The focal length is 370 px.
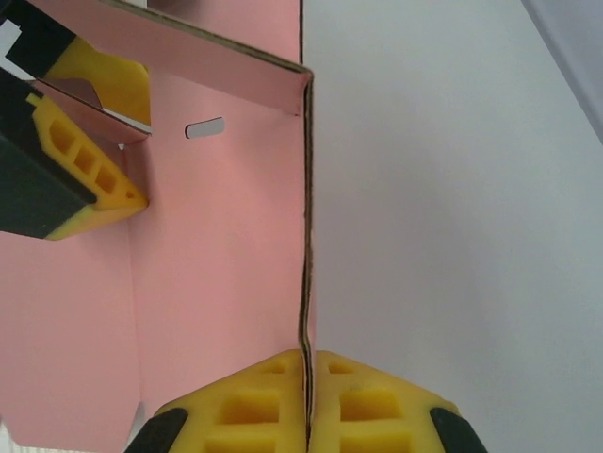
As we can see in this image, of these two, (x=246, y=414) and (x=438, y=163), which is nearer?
(x=246, y=414)

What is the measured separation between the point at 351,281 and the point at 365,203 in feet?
0.23

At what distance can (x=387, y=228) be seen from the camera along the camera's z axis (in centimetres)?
32.2

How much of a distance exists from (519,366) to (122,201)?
33.1 cm

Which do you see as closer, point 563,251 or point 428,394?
point 428,394

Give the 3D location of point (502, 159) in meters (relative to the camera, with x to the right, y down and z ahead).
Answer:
(0.202, -0.067, 0.370)

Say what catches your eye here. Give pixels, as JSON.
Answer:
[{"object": "thin card", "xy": [217, 245]}]

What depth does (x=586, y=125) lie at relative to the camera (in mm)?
406

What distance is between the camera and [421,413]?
0.204ft

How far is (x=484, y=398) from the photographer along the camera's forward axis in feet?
0.97

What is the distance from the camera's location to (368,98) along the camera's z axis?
35.7 centimetres

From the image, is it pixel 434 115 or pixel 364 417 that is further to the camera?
pixel 434 115

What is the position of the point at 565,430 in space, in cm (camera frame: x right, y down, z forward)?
(21.9, 17.1, 30.4)

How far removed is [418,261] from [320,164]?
4.74 inches

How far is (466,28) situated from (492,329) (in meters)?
0.33

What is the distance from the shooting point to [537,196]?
0.37m

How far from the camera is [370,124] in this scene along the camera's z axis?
1.145 feet

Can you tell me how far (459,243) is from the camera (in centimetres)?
33.2
